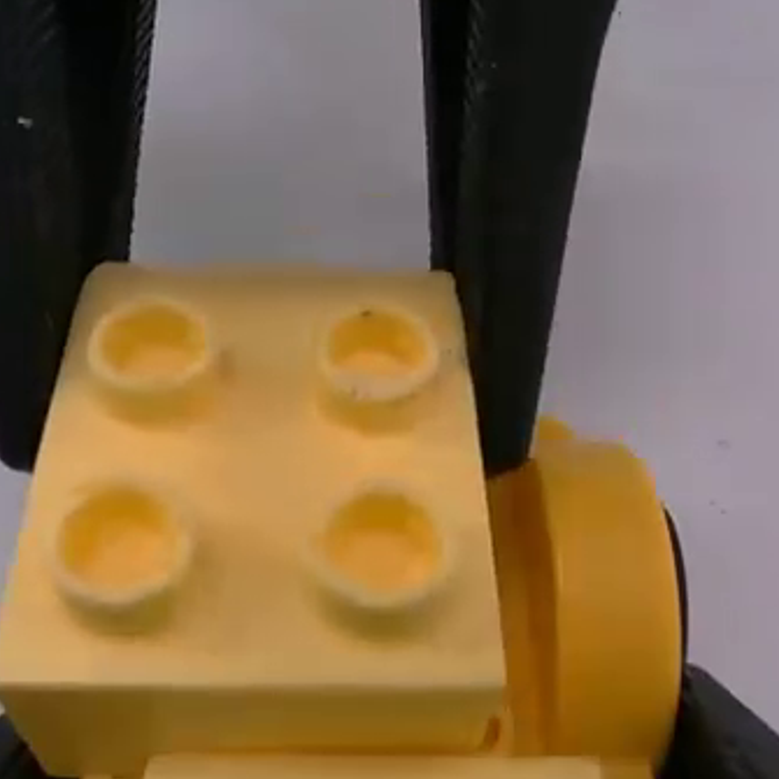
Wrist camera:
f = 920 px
Input: relative position of the block at <252, 570> wrt fingertips in gripper coords
Output: 1 cm to the left, 3 cm up, 2 cm back
